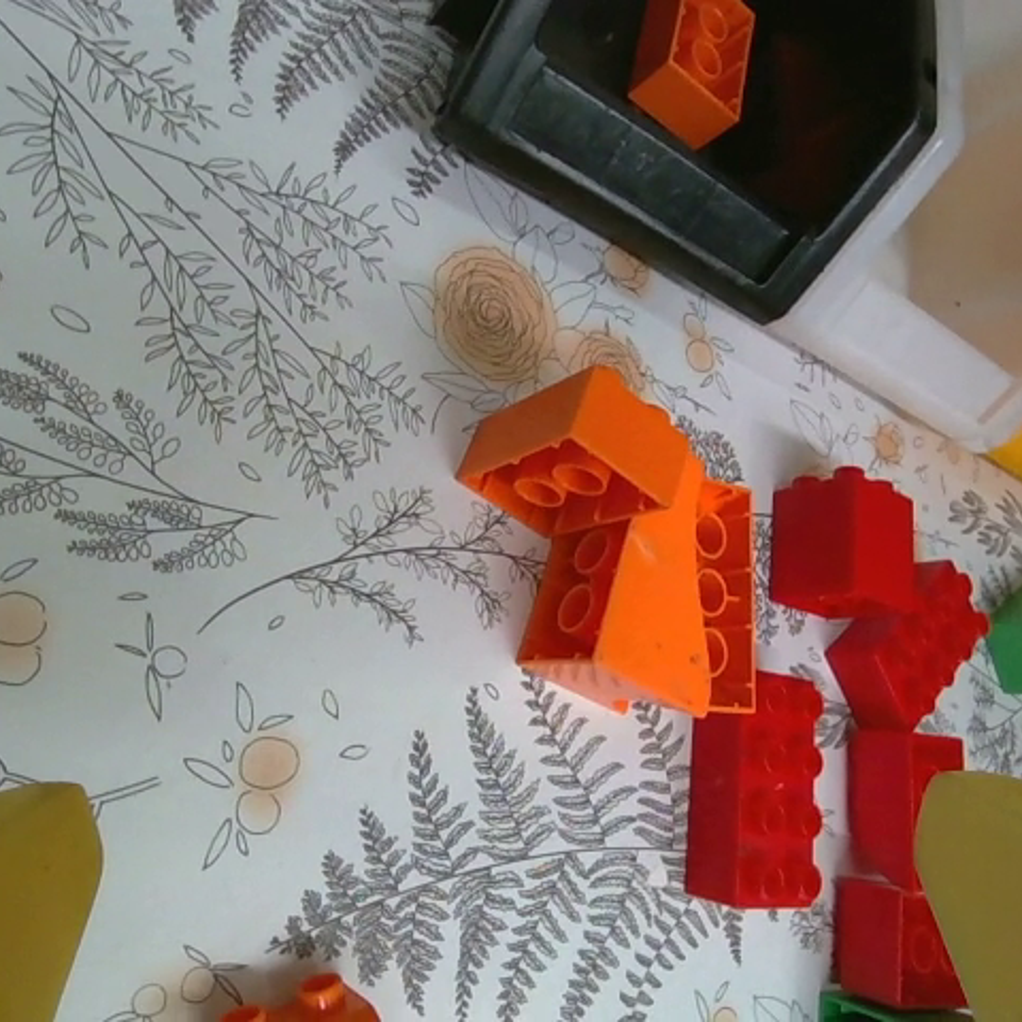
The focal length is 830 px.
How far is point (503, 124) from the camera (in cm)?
19.8
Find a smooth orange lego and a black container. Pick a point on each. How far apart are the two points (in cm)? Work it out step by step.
Smooth orange lego: at (693, 41), depth ≈ 25.7 cm
Black container: at (746, 213), depth ≈ 22.9 cm
Offset in the image plane ≈ 6.5 cm
Depth offset = 25.7 - 22.9 = 2.8 cm
Straight-line distance = √(offset in the image plane² + depth offset²) = √(6.5² + 2.8²) = 7.1 cm
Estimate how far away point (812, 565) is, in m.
0.261
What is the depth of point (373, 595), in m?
0.196
